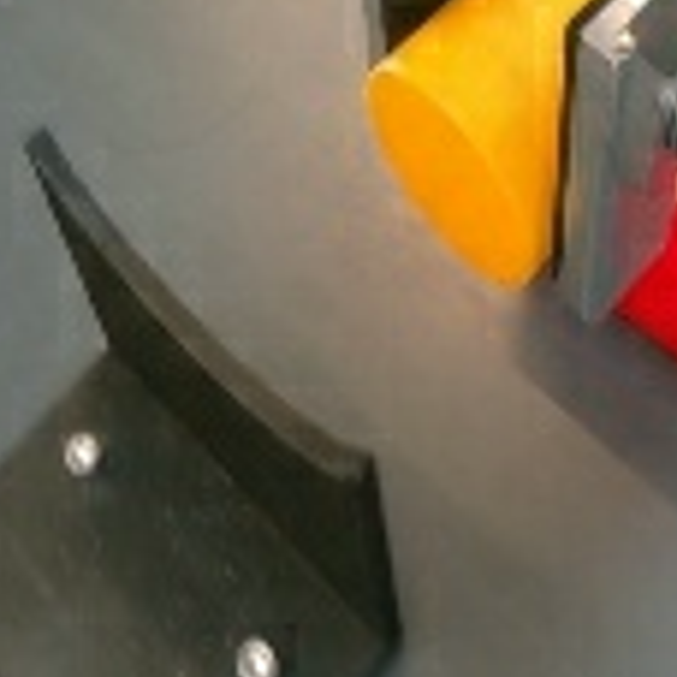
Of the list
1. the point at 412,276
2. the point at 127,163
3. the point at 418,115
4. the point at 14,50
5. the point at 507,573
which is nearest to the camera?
the point at 418,115

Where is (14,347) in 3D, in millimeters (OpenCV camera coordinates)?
(-104, 2, 319)

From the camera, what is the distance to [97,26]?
0.388 metres

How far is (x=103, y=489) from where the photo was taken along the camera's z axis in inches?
11.09

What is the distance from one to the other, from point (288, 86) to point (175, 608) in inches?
6.40

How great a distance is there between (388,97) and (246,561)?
0.476 feet

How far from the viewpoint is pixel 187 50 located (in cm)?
37.5

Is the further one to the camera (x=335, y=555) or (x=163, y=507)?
(x=163, y=507)

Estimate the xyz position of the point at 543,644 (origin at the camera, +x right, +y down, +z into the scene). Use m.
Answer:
(0.056, 0.063, 0.248)

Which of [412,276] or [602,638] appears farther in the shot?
[412,276]

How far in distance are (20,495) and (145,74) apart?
0.143 m

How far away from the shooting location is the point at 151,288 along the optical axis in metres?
0.246

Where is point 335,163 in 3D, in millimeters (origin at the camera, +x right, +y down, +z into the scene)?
(0, -47, 338)

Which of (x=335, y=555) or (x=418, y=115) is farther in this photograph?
(x=335, y=555)

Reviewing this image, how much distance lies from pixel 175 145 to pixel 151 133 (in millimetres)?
11

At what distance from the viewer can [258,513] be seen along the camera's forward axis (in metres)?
0.270

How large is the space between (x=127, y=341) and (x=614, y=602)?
150mm

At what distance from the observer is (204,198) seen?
338 millimetres

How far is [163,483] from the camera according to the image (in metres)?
0.279

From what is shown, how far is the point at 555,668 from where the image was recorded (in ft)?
0.803

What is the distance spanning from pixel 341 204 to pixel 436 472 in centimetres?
8.8

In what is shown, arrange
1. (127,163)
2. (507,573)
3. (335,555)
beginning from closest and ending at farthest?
(335,555) → (507,573) → (127,163)

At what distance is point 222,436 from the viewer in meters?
0.258
